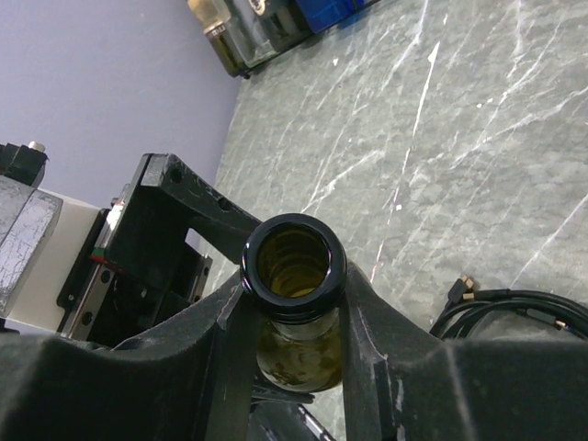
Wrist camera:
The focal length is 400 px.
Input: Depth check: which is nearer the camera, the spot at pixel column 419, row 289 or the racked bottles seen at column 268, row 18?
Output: the spot at pixel column 419, row 289
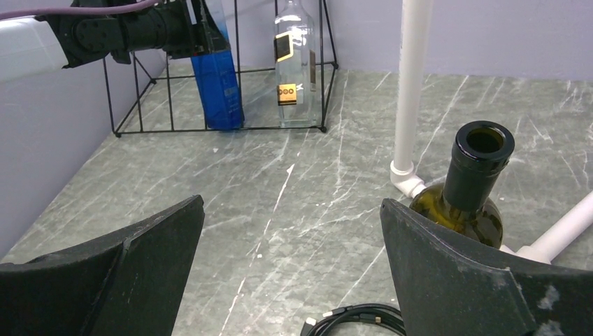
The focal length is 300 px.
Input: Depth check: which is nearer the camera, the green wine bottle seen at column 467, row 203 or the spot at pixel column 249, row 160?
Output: the green wine bottle seen at column 467, row 203
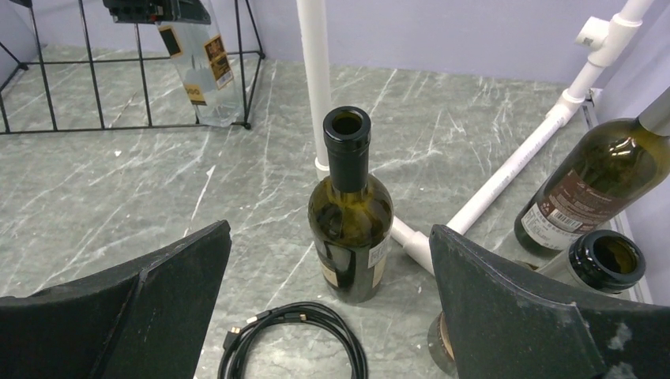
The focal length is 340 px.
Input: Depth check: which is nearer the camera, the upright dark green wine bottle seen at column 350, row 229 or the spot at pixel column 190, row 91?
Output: the upright dark green wine bottle seen at column 350, row 229
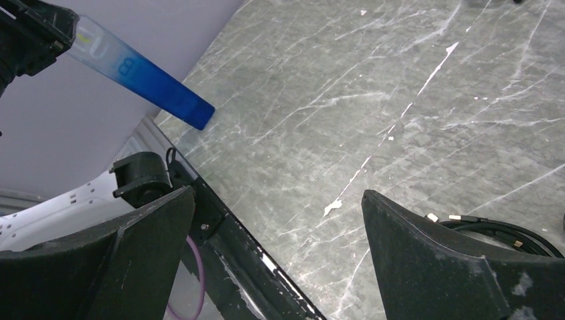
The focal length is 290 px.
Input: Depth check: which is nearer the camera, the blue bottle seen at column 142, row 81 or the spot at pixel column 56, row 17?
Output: the spot at pixel column 56, row 17
